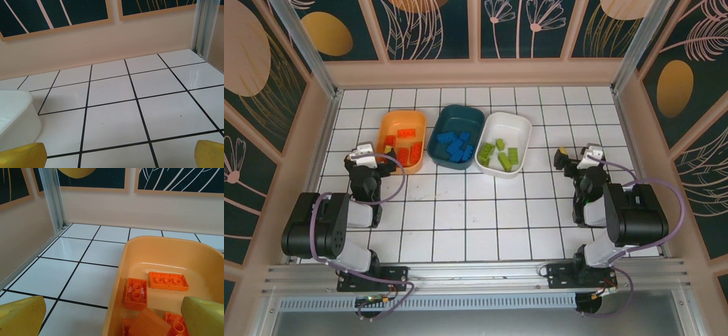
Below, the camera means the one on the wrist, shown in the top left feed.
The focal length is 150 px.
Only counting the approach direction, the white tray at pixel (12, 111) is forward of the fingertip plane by 0.172 metres.
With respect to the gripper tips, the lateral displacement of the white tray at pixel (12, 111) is 0.200 metres to the left.
